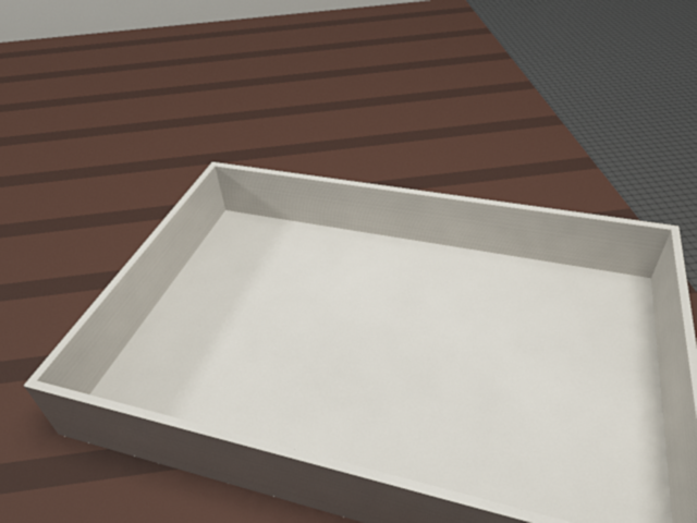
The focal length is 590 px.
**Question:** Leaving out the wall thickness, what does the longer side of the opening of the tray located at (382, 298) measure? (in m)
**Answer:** 0.23 m

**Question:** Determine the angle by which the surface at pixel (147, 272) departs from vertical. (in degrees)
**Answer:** 0°

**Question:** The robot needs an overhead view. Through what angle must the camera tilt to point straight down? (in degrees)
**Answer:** 47°

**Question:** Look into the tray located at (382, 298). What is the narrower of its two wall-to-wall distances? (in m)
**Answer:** 0.15 m

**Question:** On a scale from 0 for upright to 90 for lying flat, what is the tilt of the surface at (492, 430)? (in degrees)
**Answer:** 90°

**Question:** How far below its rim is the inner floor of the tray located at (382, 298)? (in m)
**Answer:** 0.03 m

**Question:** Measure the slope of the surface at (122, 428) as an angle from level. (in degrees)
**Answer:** 90°

